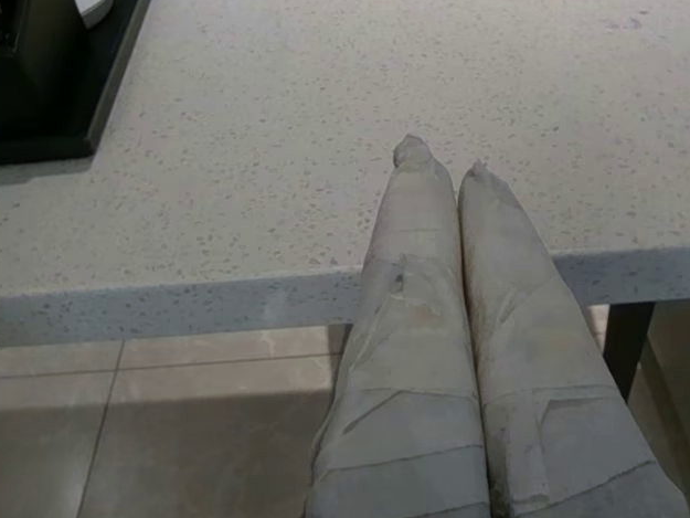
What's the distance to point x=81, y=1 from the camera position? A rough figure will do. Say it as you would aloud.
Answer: twenty inches
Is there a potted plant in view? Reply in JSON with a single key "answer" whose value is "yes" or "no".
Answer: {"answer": "no"}
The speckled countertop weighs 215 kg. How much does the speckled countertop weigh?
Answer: The speckled countertop weighs 215 kg.
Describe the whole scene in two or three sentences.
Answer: A pale speckled countertop fills the upper part of the view, with part of a black object at its upper left corner. Two gripper fingers wrapped in whitish tape reach over the counter's edge from below. Light floor tiles can be seen beneath the counter.
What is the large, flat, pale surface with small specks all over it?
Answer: It is a countertop.
